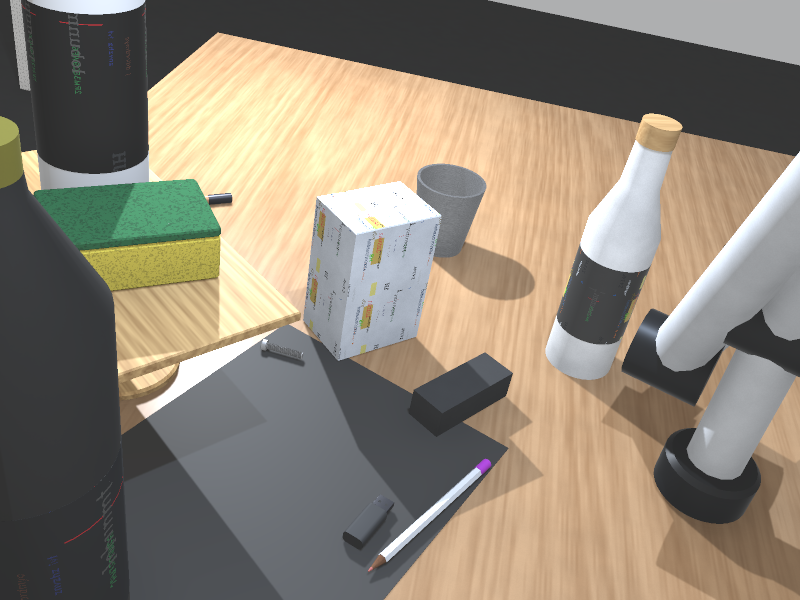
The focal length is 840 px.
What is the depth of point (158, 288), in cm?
55.1
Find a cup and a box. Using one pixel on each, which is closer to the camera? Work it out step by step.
Cup: at (449, 205), depth ≈ 81.9 cm
Box: at (369, 267), depth ≈ 66.2 cm
Depths: 66.2 < 81.9
Closer to the camera: box
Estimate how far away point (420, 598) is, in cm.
53.2
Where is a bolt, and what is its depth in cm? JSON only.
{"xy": [280, 349], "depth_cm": 69.7}
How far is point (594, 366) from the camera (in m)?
0.73
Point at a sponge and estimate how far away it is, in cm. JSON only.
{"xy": [140, 231], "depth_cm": 53.0}
